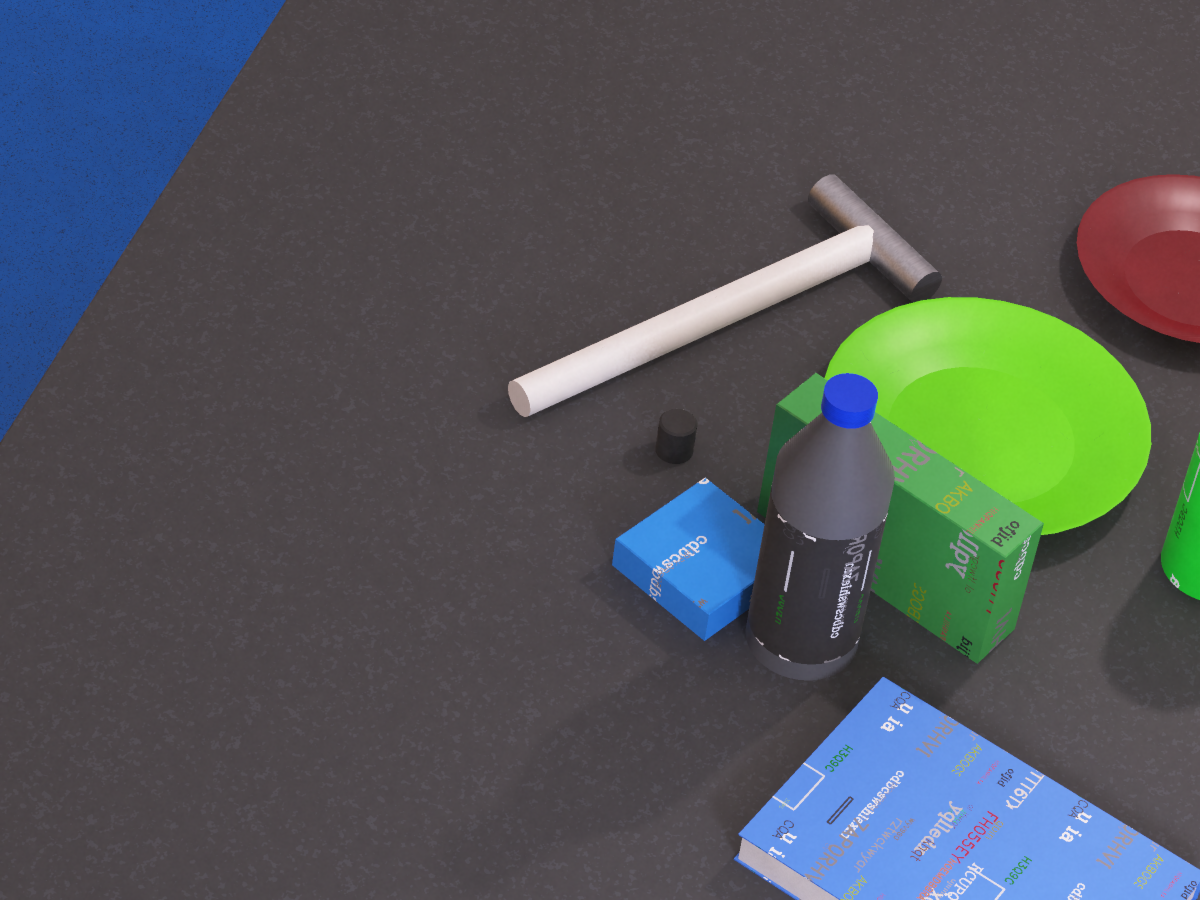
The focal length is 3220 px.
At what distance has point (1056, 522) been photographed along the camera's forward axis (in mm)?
1981

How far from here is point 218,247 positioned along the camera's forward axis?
211.4 centimetres

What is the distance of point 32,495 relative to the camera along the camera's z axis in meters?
1.952

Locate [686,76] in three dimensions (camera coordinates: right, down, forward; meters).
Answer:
(0.061, -0.263, 2.272)

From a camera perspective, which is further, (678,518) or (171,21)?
(171,21)

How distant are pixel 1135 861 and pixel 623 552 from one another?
0.357m

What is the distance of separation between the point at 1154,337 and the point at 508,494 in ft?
1.504

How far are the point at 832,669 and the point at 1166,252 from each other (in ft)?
1.496

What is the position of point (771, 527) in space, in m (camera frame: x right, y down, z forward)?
(0.098, 0.044, 1.840)

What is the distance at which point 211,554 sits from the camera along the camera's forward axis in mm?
1932

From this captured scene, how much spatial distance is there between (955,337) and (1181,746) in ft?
1.111

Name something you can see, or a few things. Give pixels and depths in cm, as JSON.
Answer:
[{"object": "box", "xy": [695, 557], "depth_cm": 192.9}, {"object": "bottle", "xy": [821, 537], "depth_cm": 181.3}]

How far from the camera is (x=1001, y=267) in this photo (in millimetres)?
2164

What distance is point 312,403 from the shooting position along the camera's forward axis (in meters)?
2.024

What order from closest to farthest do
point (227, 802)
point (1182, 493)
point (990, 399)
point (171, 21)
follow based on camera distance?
1. point (227, 802)
2. point (1182, 493)
3. point (990, 399)
4. point (171, 21)

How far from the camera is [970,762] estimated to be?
184.2 cm

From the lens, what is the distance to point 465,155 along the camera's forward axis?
86.45 inches
